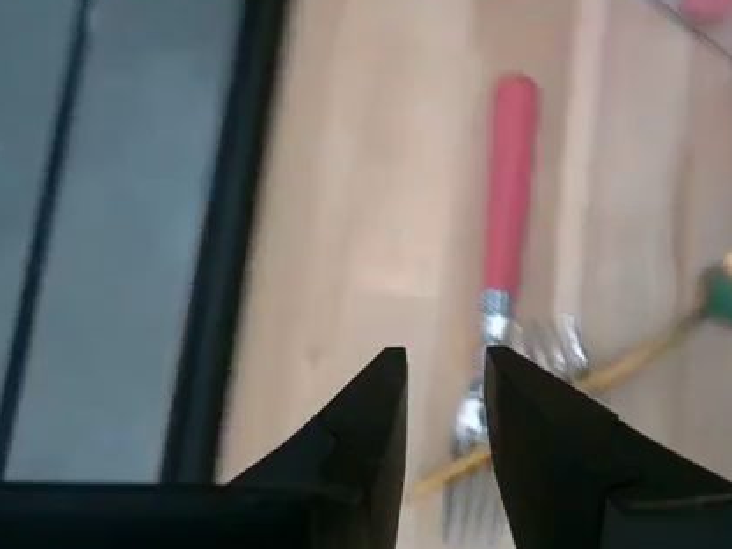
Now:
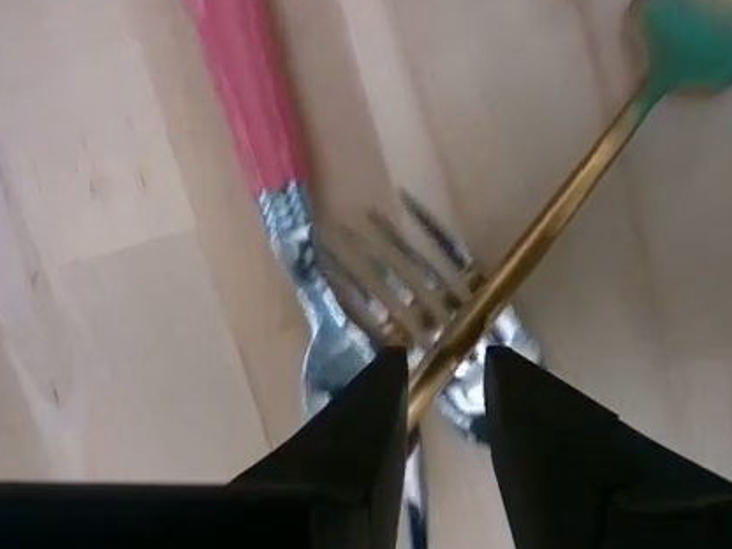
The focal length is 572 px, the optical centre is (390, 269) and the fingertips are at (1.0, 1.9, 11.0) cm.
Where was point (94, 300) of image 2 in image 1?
[362, 315]
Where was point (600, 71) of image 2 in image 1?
[681, 297]
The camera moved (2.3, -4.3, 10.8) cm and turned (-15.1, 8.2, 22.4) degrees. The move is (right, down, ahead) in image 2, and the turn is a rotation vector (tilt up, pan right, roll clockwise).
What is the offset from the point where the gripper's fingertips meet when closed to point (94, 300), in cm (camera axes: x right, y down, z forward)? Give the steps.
Match in image 1: (362, 315)
Lens distortion: small
Without the rotation = (362, 315) rotated by (15.1, -8.2, -22.4) degrees = (270, 190)
Disparity in x = 270 - 94 = 176 px
Pixels from centre = 270 - 390 = -120 px
Depth = (focal length · move right - pixels from centre · move ahead) / disparity = (572 · 2.3 - (-120) · 10.8) / 176 = (1315.6 - (-1296)) / 176 = 2611.6 / 176 = 14.8 cm
Right of the camera = (x - centre x) · depth / focal length = (94 - 390) · 14.8 / 572 = -7.7 cm
Down from the camera = (y - centre y) · depth / focal length = (300 - 269) · 14.8 / 572 = 0.8 cm
From the fingertips = (right, down, depth) - fingertips = (-7.7, 0.8, 14.8) - (1.0, 1.9, 11.0) = (-8.7, -1.1, 3.8) cm
If I closed now, would that point be between the fingertips? no
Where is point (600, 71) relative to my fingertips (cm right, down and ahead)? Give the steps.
Match in image 1: (681, 297)
Lens distortion: small
Without the rotation = (681, 297) rotated by (15.1, -8.2, -22.4) degrees = (557, 53)
Disparity in x = 557 - 600 = -43 px
Pixels from centre = 557 - 390 = 167 px
Depth = (focal length · move right - pixels from centre · move ahead) / disparity = (572 · 2.3 - 167 · 10.8) / (-43) = (1315.6 - 1803.6) / (-43) = -488 / (-43) = 11.3 cm
Right of the camera = (x - centre x) · depth / focal length = (600 - 390) · 11.3 / 572 = 4.1 cm
Down from the camera = (y - centre y) · depth / focal length = (71 - 269) · 11.3 / 572 = -3.9 cm
From the fingertips = (right, down, depth) - fingertips = (4.1, -3.9, 11.3) - (1.0, 1.9, 11.0) = (3.1, -5.8, 0.3) cm
If I closed now, would that point be between the fingertips? no
